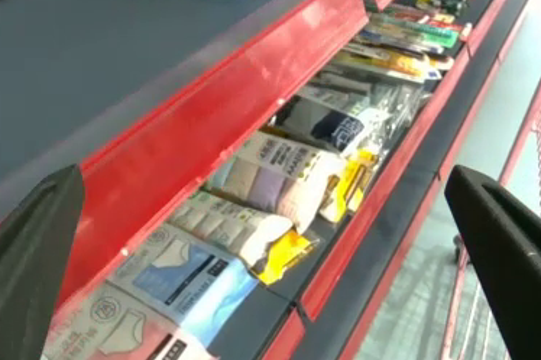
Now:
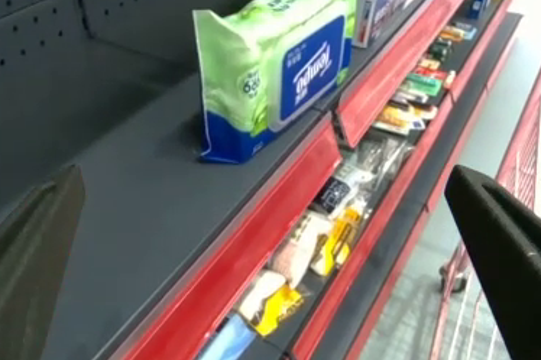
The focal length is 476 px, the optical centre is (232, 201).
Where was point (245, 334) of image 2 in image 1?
[246, 281]
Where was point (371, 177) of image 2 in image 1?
[387, 116]
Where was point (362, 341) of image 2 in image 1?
[372, 311]
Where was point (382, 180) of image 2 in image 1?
[398, 124]
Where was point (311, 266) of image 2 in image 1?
[321, 212]
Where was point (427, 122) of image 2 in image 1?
[443, 72]
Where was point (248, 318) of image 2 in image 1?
[249, 264]
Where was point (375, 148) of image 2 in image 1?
[389, 91]
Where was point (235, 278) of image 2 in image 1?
[234, 118]
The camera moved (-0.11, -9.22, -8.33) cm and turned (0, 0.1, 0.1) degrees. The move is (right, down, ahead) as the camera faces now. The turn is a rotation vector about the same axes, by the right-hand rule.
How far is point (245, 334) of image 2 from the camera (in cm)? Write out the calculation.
Match in image 1: (246, 281)
Lens distortion: small
With the camera's turn undone = (246, 281) rotated by (0, -0.1, -0.1) degrees = (245, 281)
Disparity in y = 281 − 334 = -53 px
Pixels from centre = 281 − 201 = 80 px
Depth = (focal length × move down − pixels from centre × move ahead) ÷ disparity = (476 × (-9.22) − 80 × (-8.33)) ÷ (-53) = (-4388.72 − (-666.4)) ÷ (-53) = -3722.32 ÷ (-53) = 70.2 cm
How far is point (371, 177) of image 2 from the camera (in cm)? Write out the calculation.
Match in image 1: (387, 116)
Lens distortion: small
With the camera's turn undone = (387, 116) rotated by (0, -0.1, -0.1) degrees = (386, 116)
Disparity in y = 116 − 177 = -61 px
Pixels from centre = 116 − 201 = -85 px
Depth = (focal length × move down − pixels from centre × move ahead) ÷ disparity = (476 × (-9.22) − (-85) × (-8.33)) ÷ (-61) = (-4388.72 − 708.05) ÷ (-61) = -5096.77 ÷ (-61) = 83.6 cm
